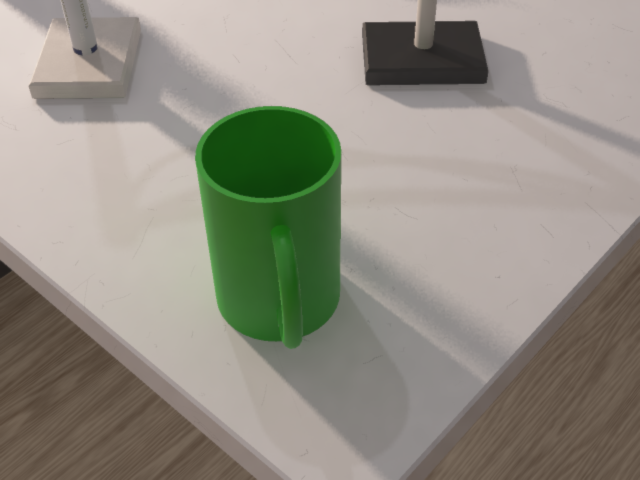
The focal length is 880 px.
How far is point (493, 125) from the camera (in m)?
0.620
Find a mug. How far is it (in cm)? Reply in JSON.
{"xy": [262, 226], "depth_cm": 42.6}
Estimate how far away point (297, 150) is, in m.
0.479
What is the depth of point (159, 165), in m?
0.595
